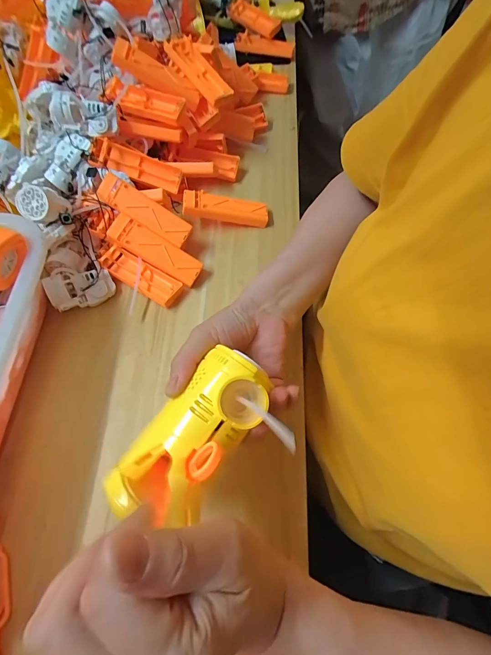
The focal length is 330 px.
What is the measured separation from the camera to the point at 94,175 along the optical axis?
15.57 inches

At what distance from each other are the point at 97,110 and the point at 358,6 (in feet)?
3.042

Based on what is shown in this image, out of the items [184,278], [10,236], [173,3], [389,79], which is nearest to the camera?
[10,236]

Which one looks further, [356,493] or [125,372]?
[125,372]

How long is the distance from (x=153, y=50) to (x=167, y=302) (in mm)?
383

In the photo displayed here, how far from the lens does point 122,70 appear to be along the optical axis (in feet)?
1.303

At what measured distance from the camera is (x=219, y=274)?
0.411 meters

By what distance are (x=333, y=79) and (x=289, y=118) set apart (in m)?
0.703

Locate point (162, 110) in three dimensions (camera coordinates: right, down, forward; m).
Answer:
(-0.106, -0.277, 0.423)

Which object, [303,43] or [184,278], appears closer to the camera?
[184,278]

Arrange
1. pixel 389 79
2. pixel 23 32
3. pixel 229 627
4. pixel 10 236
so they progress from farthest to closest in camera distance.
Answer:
pixel 389 79 → pixel 23 32 → pixel 10 236 → pixel 229 627

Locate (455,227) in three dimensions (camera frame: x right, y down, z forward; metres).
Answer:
(0.117, -0.056, 0.187)

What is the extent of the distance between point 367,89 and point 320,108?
0.483 feet

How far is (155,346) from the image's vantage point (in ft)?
1.210

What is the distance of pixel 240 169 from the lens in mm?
493

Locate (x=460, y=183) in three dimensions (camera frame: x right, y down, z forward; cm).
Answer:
(12.0, -8.0, 18.6)

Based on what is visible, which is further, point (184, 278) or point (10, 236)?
point (184, 278)

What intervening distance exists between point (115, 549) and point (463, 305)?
0.645 ft

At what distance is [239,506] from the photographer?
293 millimetres

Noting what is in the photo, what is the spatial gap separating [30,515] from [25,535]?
0.015m

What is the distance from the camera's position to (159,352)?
1.198 ft

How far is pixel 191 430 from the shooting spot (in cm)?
21.7

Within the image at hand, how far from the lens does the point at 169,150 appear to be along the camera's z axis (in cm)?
47.6
